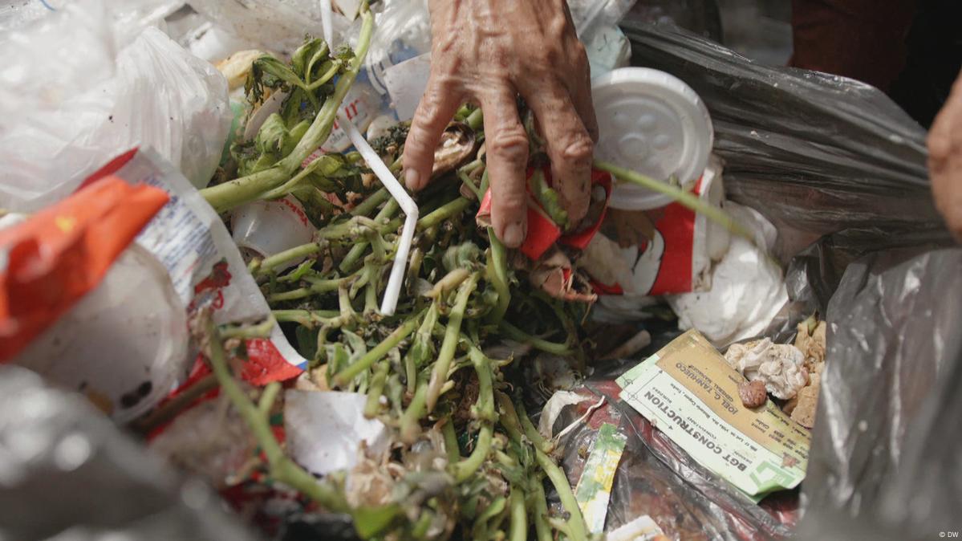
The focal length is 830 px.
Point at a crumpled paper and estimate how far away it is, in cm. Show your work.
Pixel: (736, 288)
Endpoints: (709, 339), (769, 222)
Size in pixels = sqrt((769 - 709)**2 + (339 - 222)**2) = 131 px
Physical size ~ 10.0 cm
Depth = focal length * physical size / size in pixels = 830 * 10.0 / 131 = 63.4 cm
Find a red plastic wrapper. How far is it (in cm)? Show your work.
Pixel: (547, 225)
Endpoints: (479, 221), (607, 209)
Size in pixels = sqrt((607 - 479)**2 + (221 - 209)**2) = 129 px
Physical size ~ 8.2 cm
Depth = focal length * physical size / size in pixels = 830 * 8.2 / 129 = 52.8 cm
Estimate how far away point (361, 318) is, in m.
0.50
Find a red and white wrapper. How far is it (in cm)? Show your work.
Pixel: (204, 262)
Endpoints: (128, 152), (286, 380)
Size in pixels = sqrt((286 - 128)**2 + (380 - 152)**2) = 277 px
Physical size ~ 15.0 cm
Depth = focal length * physical size / size in pixels = 830 * 15.0 / 277 = 44.9 cm
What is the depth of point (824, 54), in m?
0.73
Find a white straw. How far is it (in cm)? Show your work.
Pixel: (401, 202)
Endpoints: (342, 114), (393, 312)
Size in pixels = sqrt((393 - 342)**2 + (312 - 114)**2) = 204 px
Physical size ~ 12.9 cm
Depth = focal length * physical size / size in pixels = 830 * 12.9 / 204 = 52.5 cm
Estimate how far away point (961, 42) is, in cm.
75.9
